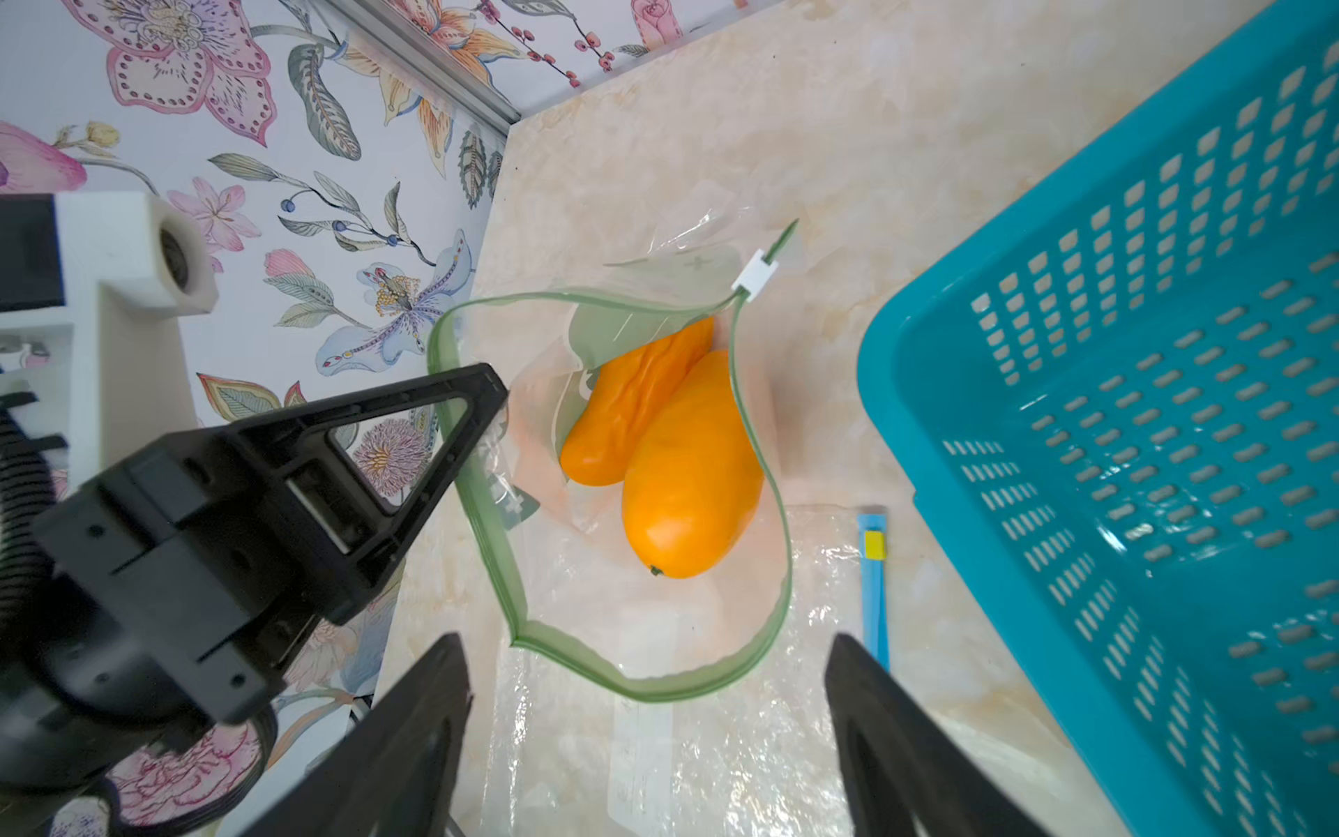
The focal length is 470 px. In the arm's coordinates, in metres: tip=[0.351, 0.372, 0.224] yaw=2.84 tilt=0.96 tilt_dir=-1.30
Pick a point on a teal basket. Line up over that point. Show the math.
Teal basket: at (1099, 373)
Where the gripper would land: (893, 601)
Error right in the picture ~ 0.103 m
Error up in the picture ~ 0.098 m
Picture right, in the arm's axes = (cos(yaw), sin(yaw)) = (cos(2.84), sin(2.84)) = (-0.955, 0.297)
Picture up, in the arm's axes = (-sin(yaw), cos(yaw)) = (-0.297, -0.955)
Move = error right * picture right + error up * picture up = 0.103 * (-0.955, 0.297) + 0.098 * (-0.297, -0.955) = (-0.127, -0.063) m
New position = tip + move = (0.351, 0.372) + (-0.127, -0.063) = (0.224, 0.309) m
Distance to move = sqrt((-0.127)**2 + (-0.063)**2) = 0.142 m
Lined up already (within 0.02 m)? 0.142 >= 0.02, so no
